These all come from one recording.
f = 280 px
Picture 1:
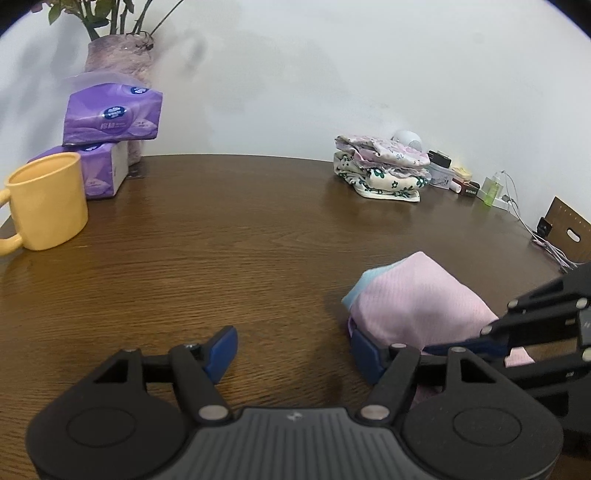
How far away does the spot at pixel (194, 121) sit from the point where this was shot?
About 47.8 cm
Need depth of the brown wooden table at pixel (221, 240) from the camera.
About 26.5 cm
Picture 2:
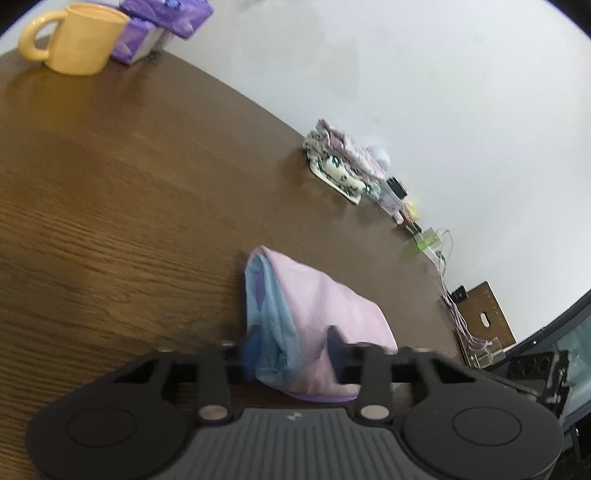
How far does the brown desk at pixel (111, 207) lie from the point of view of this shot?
About 15.7 cm
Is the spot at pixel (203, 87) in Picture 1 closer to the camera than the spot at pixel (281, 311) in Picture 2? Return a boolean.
False
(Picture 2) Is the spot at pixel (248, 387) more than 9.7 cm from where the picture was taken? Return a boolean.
True
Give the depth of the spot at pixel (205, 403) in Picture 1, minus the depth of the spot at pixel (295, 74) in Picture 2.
-47.5 cm
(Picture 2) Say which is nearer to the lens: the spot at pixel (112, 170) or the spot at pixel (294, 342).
The spot at pixel (294, 342)
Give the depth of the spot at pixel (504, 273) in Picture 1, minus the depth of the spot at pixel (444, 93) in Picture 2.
-25.4 cm
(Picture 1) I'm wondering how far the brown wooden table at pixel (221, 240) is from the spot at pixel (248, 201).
About 10.7 cm
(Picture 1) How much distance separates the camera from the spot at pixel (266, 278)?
About 23.3 cm
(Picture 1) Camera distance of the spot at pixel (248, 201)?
About 35.2 cm
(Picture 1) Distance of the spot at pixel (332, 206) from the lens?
About 39.3 cm
